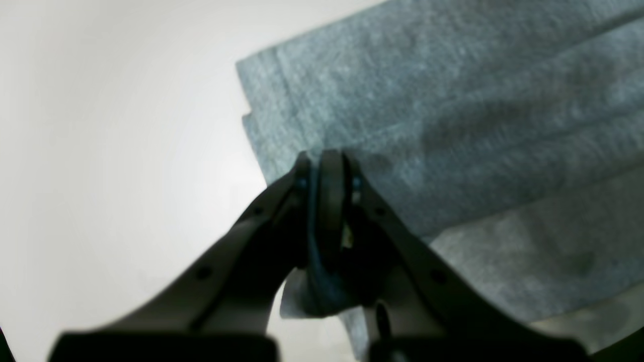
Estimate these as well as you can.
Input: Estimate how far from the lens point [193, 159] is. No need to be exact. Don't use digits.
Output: seventeen centimetres
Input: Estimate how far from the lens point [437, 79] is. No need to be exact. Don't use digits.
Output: fourteen centimetres
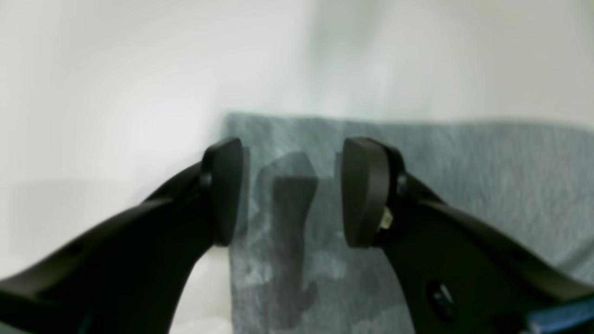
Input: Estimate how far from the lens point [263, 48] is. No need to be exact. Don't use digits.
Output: sixteen centimetres
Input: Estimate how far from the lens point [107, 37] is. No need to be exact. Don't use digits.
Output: thirteen centimetres
